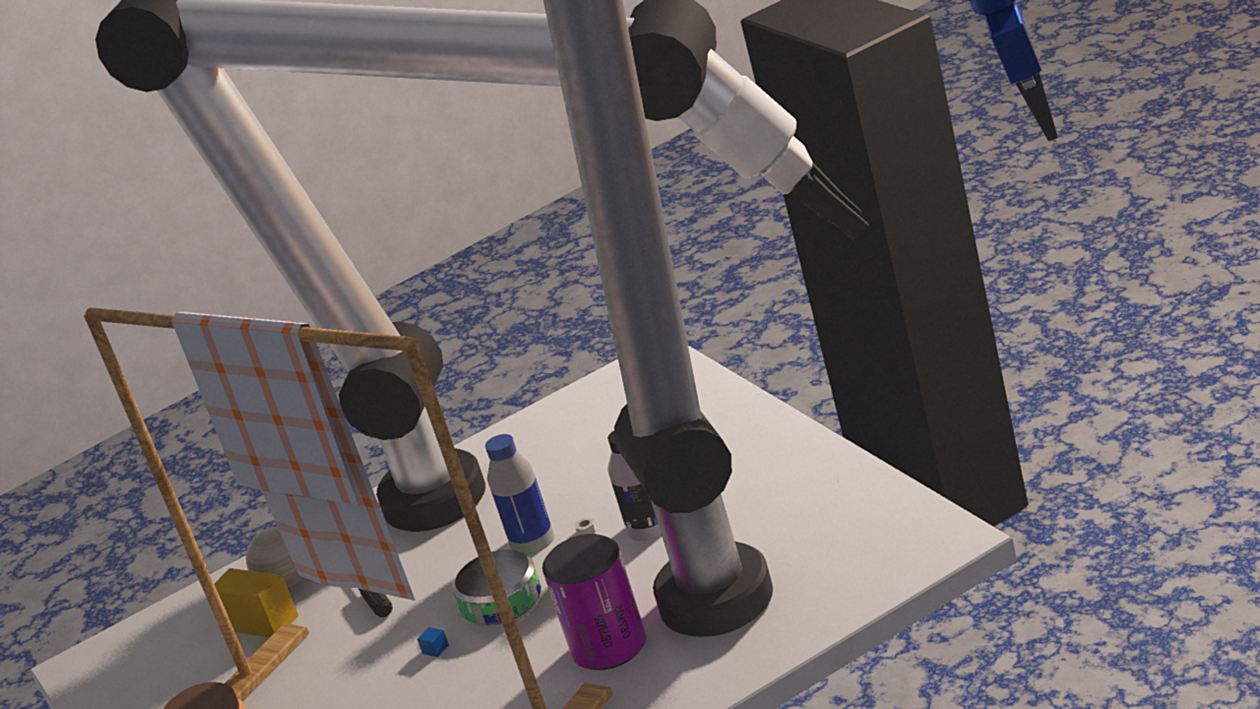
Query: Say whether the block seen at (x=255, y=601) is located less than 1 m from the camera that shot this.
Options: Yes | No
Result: No
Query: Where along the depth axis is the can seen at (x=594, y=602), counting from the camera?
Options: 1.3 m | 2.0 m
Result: 2.0 m
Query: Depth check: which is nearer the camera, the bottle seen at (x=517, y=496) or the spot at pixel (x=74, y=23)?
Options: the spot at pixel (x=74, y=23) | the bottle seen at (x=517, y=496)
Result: the bottle seen at (x=517, y=496)
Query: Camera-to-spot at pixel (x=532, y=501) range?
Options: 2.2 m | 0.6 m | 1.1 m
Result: 2.2 m
